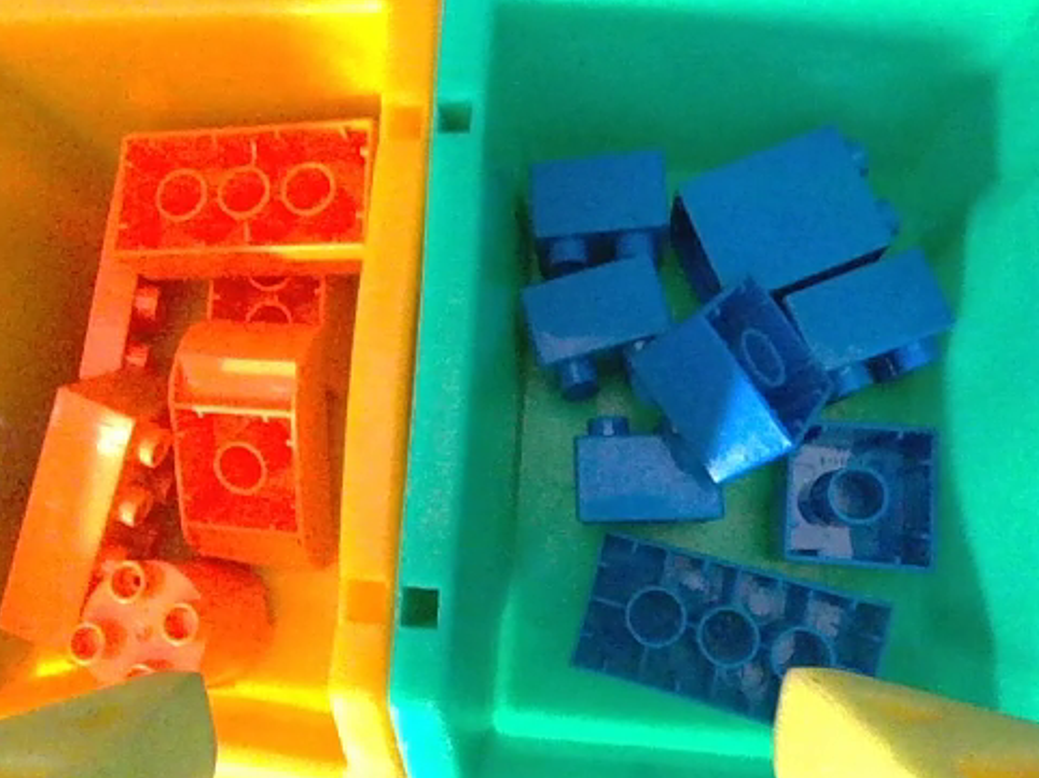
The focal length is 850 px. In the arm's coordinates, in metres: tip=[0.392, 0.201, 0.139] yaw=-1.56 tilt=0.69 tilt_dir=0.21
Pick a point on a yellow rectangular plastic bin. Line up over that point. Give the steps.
Yellow rectangular plastic bin: at (24, 80)
Going straight down, the gripper lands at: (565, 642)
Offset right in the image: about -0.119 m
Offset up in the image: about 0.129 m
Image right, in the arm's axes = (cos(yaw), sin(yaw)) = (cos(-1.56), sin(-1.56)) = (0.011, -1.000)
Image up, in the arm's axes = (-sin(yaw), cos(yaw)) = (1.000, 0.011)
Move = offset right * image right + offset up * image up = -0.119 * (0.011, -1.000) + 0.129 * (1.000, 0.011) = (0.128, 0.120) m
Target = tip + move = (0.392, 0.201) + (0.128, 0.120) = (0.520, 0.321) m
Length of the move = sqrt(0.128^2 + 0.120^2) = 0.175 m
Lined up already (within 0.02 m)? 0.175 >= 0.02, so no
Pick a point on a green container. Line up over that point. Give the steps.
Green container: at (977, 59)
Going straight down, the gripper lands at: (565, 642)
Offset right in the image: about 0.087 m
Offset up in the image: about 0.114 m
Image right, in the arm's axes = (cos(yaw), sin(yaw)) = (cos(-1.56), sin(-1.56)) = (0.011, -1.000)
Image up, in the arm's axes = (-sin(yaw), cos(yaw)) = (1.000, 0.011)
Move = offset right * image right + offset up * image up = 0.087 * (0.011, -1.000) + 0.114 * (1.000, 0.011) = (0.115, -0.086) m
Target = tip + move = (0.392, 0.201) + (0.115, -0.086) = (0.507, 0.115) m
Length of the move = sqrt(0.115^2 + (-0.086)^2) = 0.144 m
Lined up already (within 0.02 m)? 0.144 >= 0.02, so no
